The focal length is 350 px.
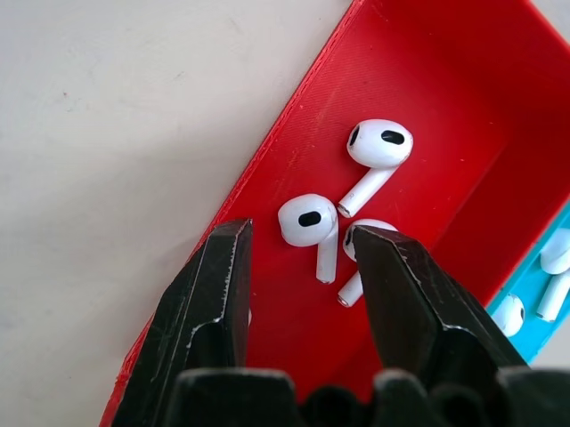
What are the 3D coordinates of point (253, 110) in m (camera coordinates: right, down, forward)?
(-0.009, -0.032, 0.110)

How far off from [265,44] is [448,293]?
86mm

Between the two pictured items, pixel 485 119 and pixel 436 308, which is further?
pixel 485 119

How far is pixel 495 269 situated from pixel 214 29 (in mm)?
112

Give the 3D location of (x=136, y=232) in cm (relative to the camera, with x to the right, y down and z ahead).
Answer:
(-4.5, 0.6, 11.0)

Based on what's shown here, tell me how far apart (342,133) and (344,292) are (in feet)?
0.18

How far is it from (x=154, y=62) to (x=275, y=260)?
0.237 feet

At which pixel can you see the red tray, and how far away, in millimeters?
(419, 80), 116 millimeters

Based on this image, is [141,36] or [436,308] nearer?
[436,308]

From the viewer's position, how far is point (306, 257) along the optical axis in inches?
4.83

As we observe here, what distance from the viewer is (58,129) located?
0.10 m

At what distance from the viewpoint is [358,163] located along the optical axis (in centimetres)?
11.9

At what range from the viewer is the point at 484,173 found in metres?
0.13

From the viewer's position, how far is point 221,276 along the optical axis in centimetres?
7.0

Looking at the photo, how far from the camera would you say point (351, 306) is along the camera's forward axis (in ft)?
0.42

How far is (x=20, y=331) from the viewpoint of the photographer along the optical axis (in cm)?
10.8

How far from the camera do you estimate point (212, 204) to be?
0.11m
